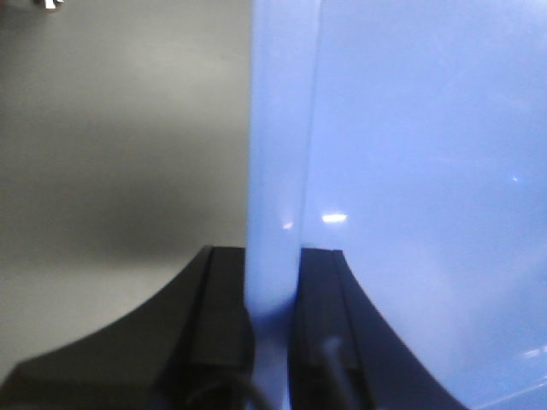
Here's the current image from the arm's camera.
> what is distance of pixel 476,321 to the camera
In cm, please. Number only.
19.7
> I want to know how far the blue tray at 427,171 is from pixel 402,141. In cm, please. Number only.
1.8
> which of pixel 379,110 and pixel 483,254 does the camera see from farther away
pixel 483,254
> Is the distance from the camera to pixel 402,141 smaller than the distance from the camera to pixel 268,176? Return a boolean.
false
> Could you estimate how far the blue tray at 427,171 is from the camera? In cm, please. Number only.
17.0
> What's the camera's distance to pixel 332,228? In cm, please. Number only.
17.0
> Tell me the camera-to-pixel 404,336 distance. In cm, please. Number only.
18.6
